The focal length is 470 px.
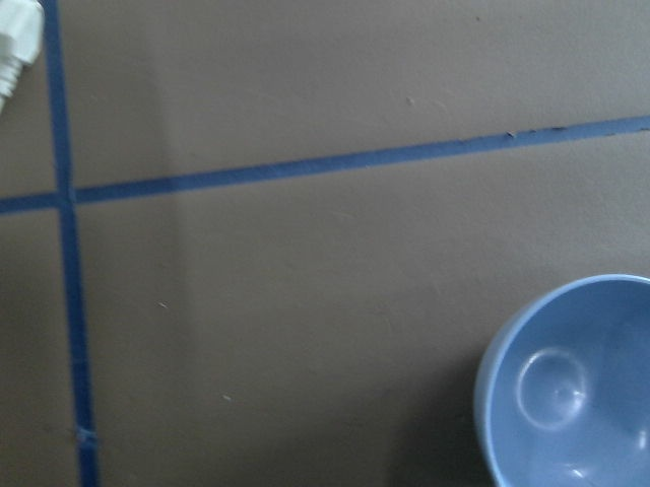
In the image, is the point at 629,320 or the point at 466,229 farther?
the point at 466,229

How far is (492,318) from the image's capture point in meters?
0.28

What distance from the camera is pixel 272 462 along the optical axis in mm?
259

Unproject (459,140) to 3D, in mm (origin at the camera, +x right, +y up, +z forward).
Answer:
(81, 64, 287)

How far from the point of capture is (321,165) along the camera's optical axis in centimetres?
27.9

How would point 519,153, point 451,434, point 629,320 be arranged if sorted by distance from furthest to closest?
point 519,153
point 451,434
point 629,320

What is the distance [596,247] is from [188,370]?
250mm

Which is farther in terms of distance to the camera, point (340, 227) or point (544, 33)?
point (544, 33)

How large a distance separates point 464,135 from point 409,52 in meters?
0.06

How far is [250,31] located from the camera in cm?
28.5

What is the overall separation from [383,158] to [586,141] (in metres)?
0.13

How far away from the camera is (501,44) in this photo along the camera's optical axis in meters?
0.30

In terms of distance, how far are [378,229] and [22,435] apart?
22.4 centimetres

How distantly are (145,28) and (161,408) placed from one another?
0.724 ft

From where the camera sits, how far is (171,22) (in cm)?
28.3

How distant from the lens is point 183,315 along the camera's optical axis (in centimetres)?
26.5

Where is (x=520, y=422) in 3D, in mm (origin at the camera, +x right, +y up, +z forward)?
(108, -97, 260)

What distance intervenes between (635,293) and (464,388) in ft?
0.33

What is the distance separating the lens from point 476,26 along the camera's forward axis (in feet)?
0.97

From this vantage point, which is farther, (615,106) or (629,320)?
(615,106)

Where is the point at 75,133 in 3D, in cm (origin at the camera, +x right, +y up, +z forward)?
(-14.4, 6.5, 27.2)

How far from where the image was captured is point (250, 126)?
279 mm

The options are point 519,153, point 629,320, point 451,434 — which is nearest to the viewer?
point 629,320
